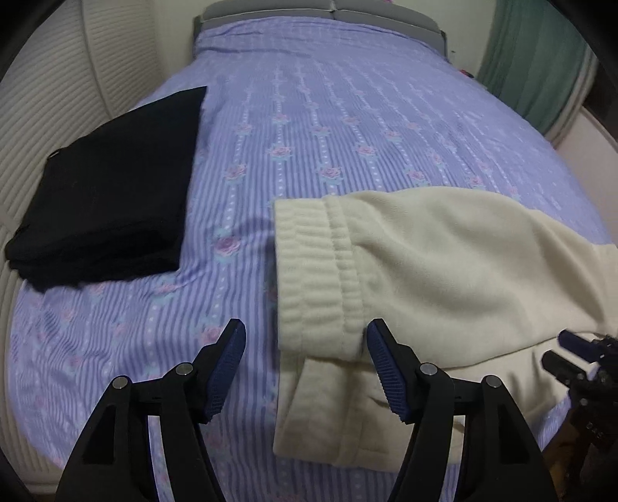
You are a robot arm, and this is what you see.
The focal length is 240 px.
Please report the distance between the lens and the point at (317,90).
14.2 inches.
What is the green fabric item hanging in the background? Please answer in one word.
Curtain
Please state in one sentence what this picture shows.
The picture shows black robotic grippers in front of a bed on which a cream garment and a folded black cloth item are lying.
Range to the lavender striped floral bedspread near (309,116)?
12.0 inches.
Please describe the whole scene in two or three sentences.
A bed with a lavender striped floral cover and a grey headboard fills most of the view. A folded black cloth item lies on the left side of the bed, and a cream garment with a ribbed band is spread towards the right. Black robotic gripper parts appear in the foreground, and a green curtain hangs in the background.
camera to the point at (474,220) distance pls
6.2 inches.
